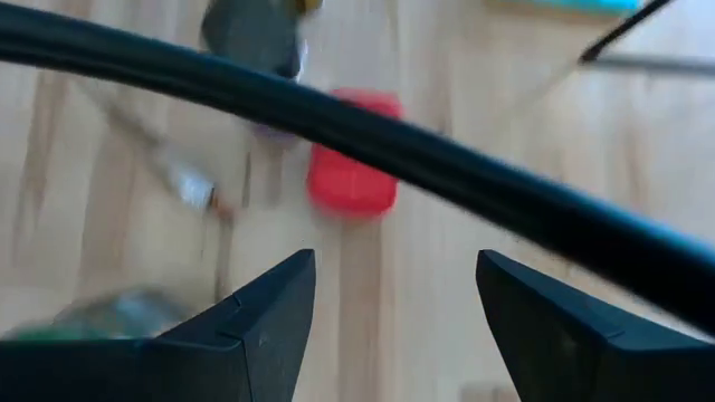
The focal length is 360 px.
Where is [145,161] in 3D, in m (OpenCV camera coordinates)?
(-0.156, -0.030, 0.259)

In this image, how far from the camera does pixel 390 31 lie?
0.962ft

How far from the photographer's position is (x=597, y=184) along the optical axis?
0.293 metres

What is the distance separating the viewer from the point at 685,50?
32.0cm

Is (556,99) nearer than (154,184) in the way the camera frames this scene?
No

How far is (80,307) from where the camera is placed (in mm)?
241

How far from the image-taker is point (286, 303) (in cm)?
7.7

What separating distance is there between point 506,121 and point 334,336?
21.4 cm

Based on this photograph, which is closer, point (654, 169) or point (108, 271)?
point (108, 271)

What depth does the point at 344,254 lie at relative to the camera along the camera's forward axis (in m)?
0.264

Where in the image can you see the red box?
(352,168)

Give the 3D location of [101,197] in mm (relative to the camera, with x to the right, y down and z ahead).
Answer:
(-184, -4, 252)

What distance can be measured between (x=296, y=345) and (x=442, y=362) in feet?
0.677

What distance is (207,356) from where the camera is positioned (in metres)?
0.047

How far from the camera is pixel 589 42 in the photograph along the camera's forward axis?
0.311 meters

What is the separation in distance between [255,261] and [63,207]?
0.138 m

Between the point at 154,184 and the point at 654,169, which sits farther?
the point at 654,169

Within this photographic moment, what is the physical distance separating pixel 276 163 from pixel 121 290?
5.39 inches
